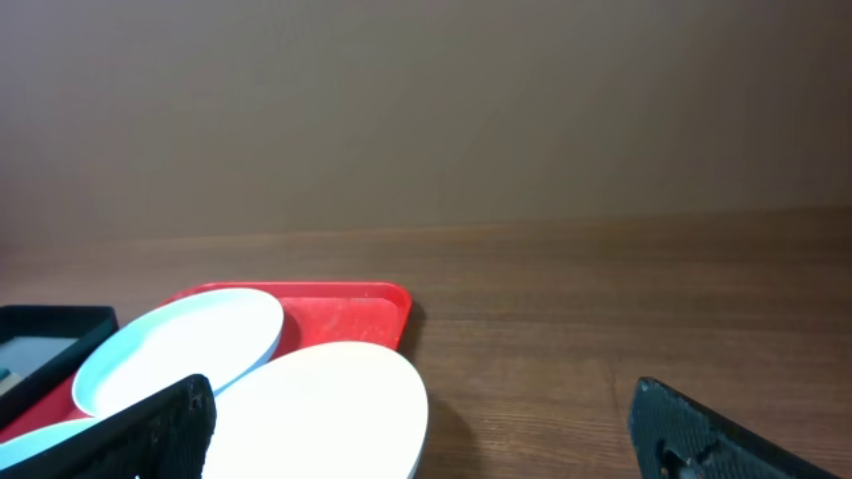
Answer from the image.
<question>Quick check: if the gripper pushes 520 mm straight ahead, do the fingertips go beyond the red tray at (336,312)? Write 1 for yes and 0 for no.</question>
<answer>1</answer>
<question>Should the white plate at (211,333) be slid right or left to be centred horizontally, assuming the camera doesn't move?</question>
<answer>Right.</answer>
<question>Which lateral direction should the end effector move to get clear of the red tray at (336,312)?</question>
<answer>Right.</answer>
